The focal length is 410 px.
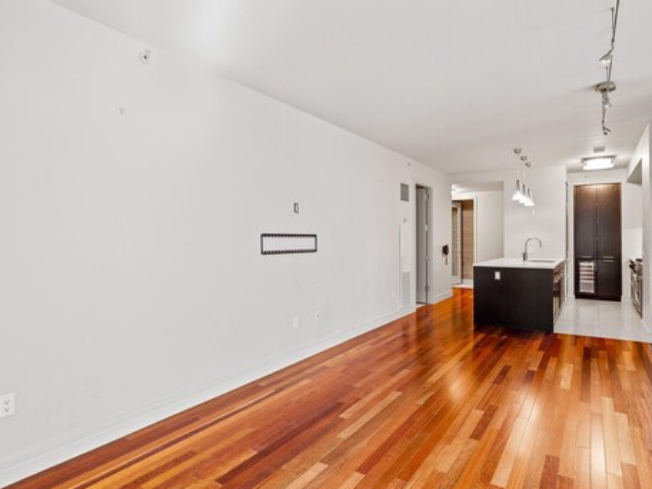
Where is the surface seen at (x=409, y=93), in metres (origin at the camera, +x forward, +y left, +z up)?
(3.81, -0.80, 1.44)

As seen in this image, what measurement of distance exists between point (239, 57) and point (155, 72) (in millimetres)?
615

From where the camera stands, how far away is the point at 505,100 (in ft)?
12.8

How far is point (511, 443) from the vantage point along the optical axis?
2.50 meters

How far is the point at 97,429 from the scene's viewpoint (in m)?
2.73

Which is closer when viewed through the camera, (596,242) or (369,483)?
(369,483)

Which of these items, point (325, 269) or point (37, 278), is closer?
point (37, 278)

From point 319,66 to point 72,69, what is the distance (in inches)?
66.0

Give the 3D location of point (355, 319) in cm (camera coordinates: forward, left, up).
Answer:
(544, -41, -99)

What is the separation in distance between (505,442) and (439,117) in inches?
133

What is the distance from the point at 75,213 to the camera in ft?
8.59

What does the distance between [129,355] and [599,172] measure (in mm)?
8657

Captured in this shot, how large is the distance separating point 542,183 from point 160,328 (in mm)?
7353

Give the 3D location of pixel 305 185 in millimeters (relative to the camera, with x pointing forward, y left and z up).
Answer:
(4504, 211, 656)

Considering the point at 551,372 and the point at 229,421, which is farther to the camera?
the point at 551,372

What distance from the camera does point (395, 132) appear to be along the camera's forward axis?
5.23m

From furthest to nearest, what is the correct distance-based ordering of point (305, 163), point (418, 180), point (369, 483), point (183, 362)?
point (418, 180) > point (305, 163) > point (183, 362) > point (369, 483)

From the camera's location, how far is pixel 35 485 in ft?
7.46

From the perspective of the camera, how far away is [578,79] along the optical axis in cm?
331

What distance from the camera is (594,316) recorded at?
6303 mm

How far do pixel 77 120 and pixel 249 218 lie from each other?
5.07ft

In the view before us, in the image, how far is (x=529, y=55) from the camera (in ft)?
9.49

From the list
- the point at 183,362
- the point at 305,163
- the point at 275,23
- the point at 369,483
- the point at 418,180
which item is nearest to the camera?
the point at 369,483
